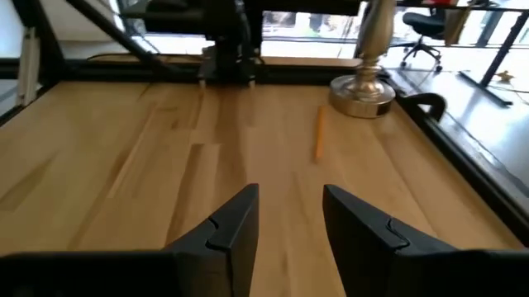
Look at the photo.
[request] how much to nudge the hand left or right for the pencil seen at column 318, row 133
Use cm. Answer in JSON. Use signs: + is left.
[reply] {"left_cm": -7.1}
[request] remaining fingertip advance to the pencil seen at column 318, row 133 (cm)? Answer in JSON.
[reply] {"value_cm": 34.2}
